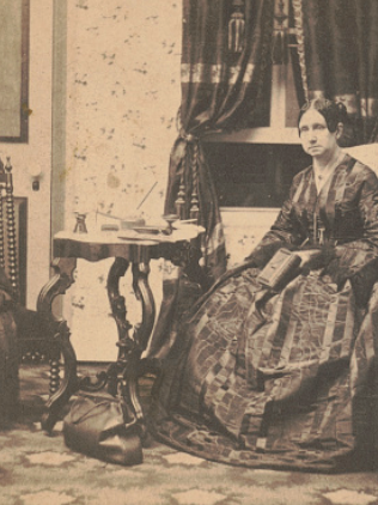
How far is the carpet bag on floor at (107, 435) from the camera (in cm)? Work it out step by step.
Edge pixels: (62, 430), (139, 430)
True size ≈ 29.4 cm
Size in pixels = 139 - 62 = 77 px
Focal length ≈ 790 px
Distance = focal length * true size / size in pixels = 790 * 29.4 / 77 = 301.6 cm
